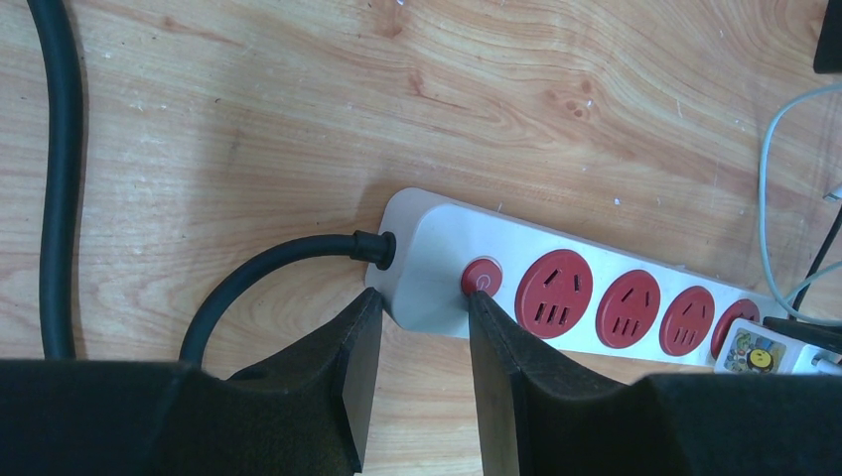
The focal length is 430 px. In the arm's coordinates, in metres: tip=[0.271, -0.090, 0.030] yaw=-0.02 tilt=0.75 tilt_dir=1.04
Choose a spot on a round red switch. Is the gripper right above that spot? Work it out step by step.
Round red switch: pixel (484, 273)
Going straight down, the gripper lands at: (426, 295)
Error right in the image ≈ 0.019 m
Error up in the image ≈ 0.008 m
Image right, in the arm's axes = (cos(yaw), sin(yaw)) = (cos(-0.02), sin(-0.02)) = (1.000, -0.020)
Image up, in the arm's axes = (-sin(yaw), cos(yaw)) = (0.020, 1.000)
Move = error right × image right + error up × image up = 0.019 × (1.000, -0.020) + 0.008 × (0.020, 1.000) = (0.019, 0.008) m
Target = tip + move = (0.271, -0.090) + (0.019, 0.008) = (0.290, -0.082) m
Length of the move = √(0.019² + 0.008²) = 0.021 m
Lined up (within 0.02 m)? 0.021 ≥ 0.02, so no
